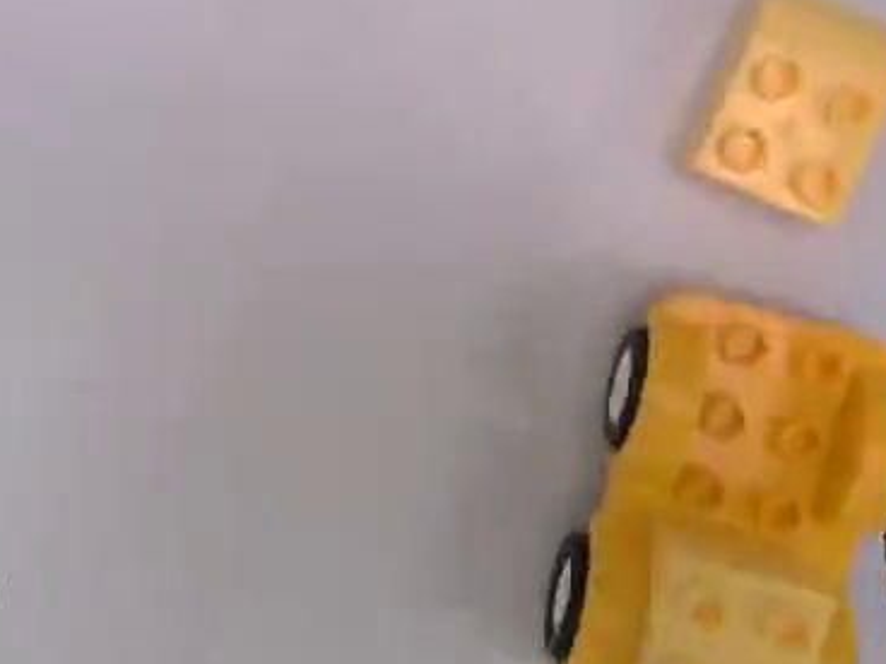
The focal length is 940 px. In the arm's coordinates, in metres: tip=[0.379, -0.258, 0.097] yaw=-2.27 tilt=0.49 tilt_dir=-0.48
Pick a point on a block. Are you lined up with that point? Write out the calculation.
Block: pixel (805, 90)
Going straight down, the gripper lands at: (503, 356)
Error right in the image ≈ 0.062 m
Error up in the image ≈ 0.058 m
Image right, in the arm's axes = (cos(yaw), sin(yaw)) = (cos(-2.27), sin(-2.27)) = (-0.644, -0.765)
Image up, in the arm's axes = (-sin(yaw), cos(yaw)) = (0.765, -0.644)
Move = error right × image right + error up × image up = 0.062 × (-0.644, -0.765) + 0.058 × (0.765, -0.644) = (0.004, -0.085) m
Target = tip + move = (0.379, -0.258) + (0.004, -0.085) = (0.383, -0.343) m
Distance to move = √(0.004² + (-0.085)²) = 0.085 m
Lined up (within 0.02 m)? 0.085 ≥ 0.02, so no
